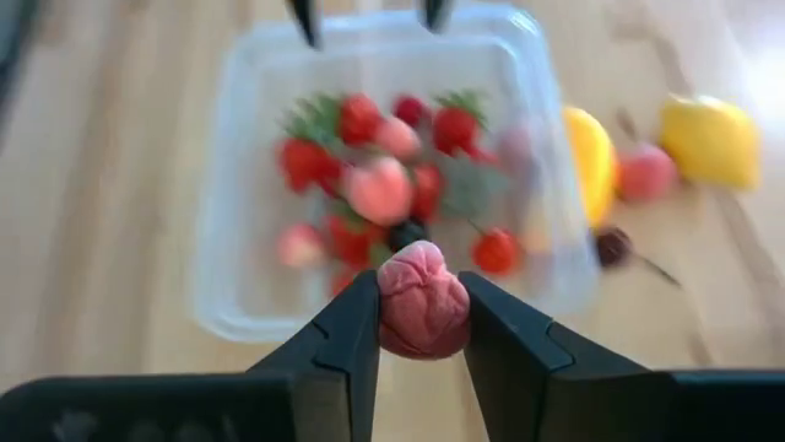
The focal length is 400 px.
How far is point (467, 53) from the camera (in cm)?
28.7
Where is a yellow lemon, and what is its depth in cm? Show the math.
Position in the image: (709, 139)
Endpoints: (706, 183), (713, 98)
Size in pixels = √((713 − 706)² + (183 − 98)²) = 85 px
True size ≈ 4.7 cm
Distance from the camera = focal length × true size ÷ size in pixels = 400 × 4.7 ÷ 85 = 22.1 cm
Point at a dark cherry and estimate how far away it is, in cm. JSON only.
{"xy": [613, 246], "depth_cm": 21.3}
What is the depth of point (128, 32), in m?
0.32
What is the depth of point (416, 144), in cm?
23.5
